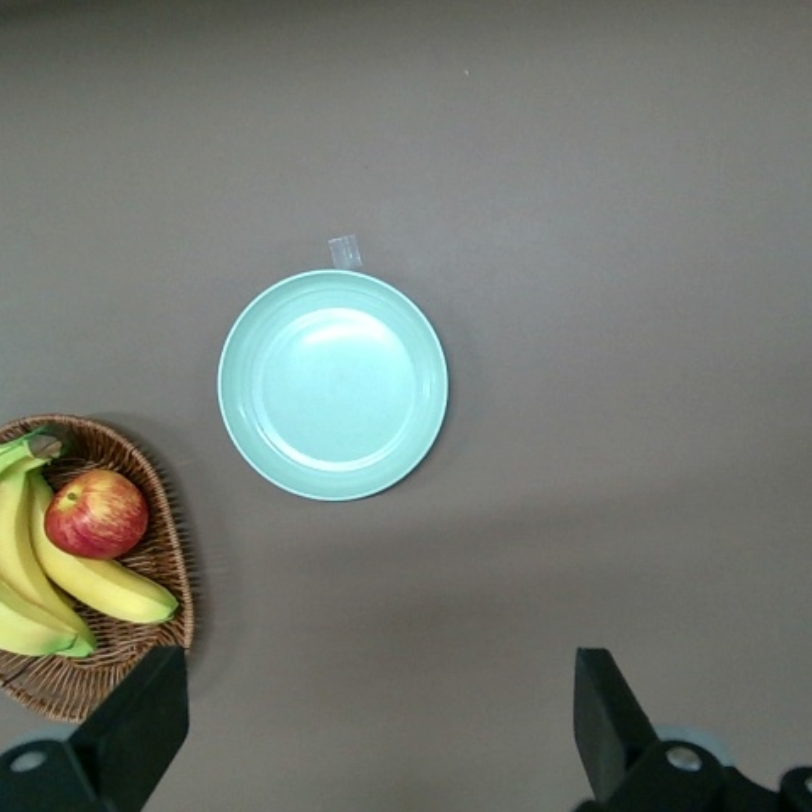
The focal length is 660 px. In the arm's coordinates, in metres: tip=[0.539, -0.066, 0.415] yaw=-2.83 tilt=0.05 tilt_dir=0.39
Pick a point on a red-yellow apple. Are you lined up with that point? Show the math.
Red-yellow apple: at (98, 516)
Spot straight below the gripper: (438, 439)
Offset right in the image ≈ -0.273 m
Offset up in the image ≈ -0.051 m
Image right, in the arm's axes = (cos(yaw), sin(yaw)) = (cos(-2.83), sin(-2.83)) = (-0.952, -0.307)
Image up, in the arm's axes = (-sin(yaw), cos(yaw)) = (0.307, -0.952)
Move = offset right × image right + offset up × image up = -0.273 × (-0.952, -0.307) + (-0.051) × (0.307, -0.952) = (0.244, 0.132) m
Target = tip + move = (0.539, -0.066) + (0.244, 0.132) = (0.783, 0.066) m
Length of the move = √(0.244² + 0.132²) = 0.277 m
Lined up (within 0.02 m)? 0.277 ≥ 0.02, so no
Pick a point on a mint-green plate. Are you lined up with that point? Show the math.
Mint-green plate: at (330, 379)
Spot straight below the gripper: (438, 439)
Offset right in the image ≈ -0.094 m
Offset up in the image ≈ 0.054 m
Image right, in the arm's axes = (cos(yaw), sin(yaw)) = (cos(-2.83), sin(-2.83)) = (-0.952, -0.307)
Image up, in the arm's axes = (-sin(yaw), cos(yaw)) = (0.307, -0.952)
Move = offset right × image right + offset up × image up = -0.094 × (-0.952, -0.307) + 0.054 × (0.307, -0.952) = (0.106, -0.023) m
Target = tip + move = (0.539, -0.066) + (0.106, -0.023) = (0.645, -0.089) m
Length of the move = √(0.106² + (-0.023)²) = 0.108 m
Lined up (within 0.02 m)? 0.108 ≥ 0.02, so no
